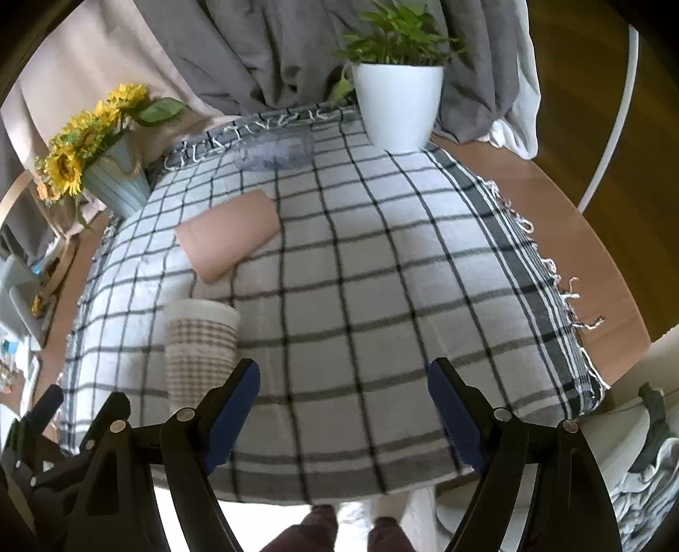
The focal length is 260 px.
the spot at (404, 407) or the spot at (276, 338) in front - the spot at (404, 407)
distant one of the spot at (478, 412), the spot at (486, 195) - the spot at (486, 195)
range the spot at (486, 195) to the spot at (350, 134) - 11 inches
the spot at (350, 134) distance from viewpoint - 17 inches
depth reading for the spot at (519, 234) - 10 inches
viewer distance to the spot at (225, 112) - 18 inches
